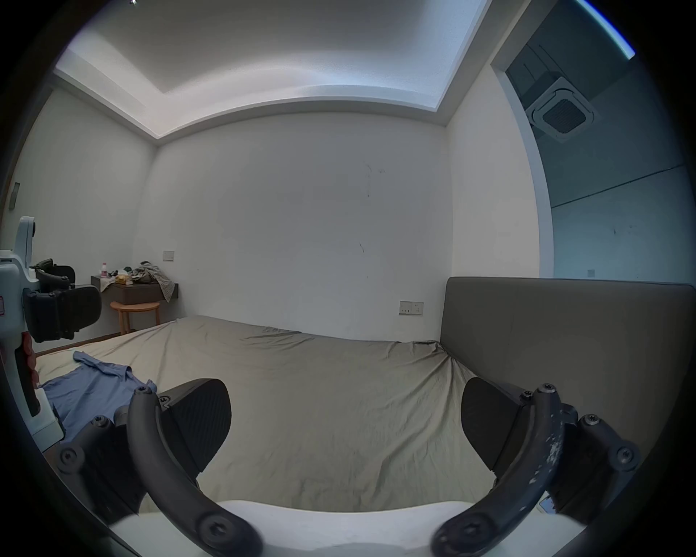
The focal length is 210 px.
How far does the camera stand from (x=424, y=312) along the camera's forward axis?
1.445 meters

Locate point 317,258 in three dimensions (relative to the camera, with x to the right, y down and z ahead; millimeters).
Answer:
(-218, -152, 1460)

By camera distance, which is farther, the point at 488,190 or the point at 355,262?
the point at 355,262

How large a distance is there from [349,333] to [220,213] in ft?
4.758

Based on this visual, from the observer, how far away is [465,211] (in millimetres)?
1226

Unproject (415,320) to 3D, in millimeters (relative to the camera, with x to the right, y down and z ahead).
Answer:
(495, 307, 1448)

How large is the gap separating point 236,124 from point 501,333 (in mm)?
2602

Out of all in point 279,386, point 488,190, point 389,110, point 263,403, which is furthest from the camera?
point 389,110

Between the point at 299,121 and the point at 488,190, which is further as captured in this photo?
the point at 299,121

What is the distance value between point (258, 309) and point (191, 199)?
4.102 feet

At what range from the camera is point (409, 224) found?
4.730 ft

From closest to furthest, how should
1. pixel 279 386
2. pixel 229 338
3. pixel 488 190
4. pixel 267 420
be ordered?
1. pixel 267 420
2. pixel 279 386
3. pixel 488 190
4. pixel 229 338

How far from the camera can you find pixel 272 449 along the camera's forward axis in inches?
15.28

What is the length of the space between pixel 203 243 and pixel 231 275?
1.388 feet

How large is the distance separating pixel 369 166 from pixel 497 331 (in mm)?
1401

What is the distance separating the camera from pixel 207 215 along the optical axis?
4.830 feet

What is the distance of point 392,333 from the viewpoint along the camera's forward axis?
57.25 inches

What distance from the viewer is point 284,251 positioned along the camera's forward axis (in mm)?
1465

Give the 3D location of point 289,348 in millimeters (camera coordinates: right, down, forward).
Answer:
(-347, 408, 1133)

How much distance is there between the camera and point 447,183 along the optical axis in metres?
1.430

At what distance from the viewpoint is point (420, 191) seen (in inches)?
56.55

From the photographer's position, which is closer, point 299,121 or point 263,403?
point 263,403

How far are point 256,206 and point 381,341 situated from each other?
4.609ft
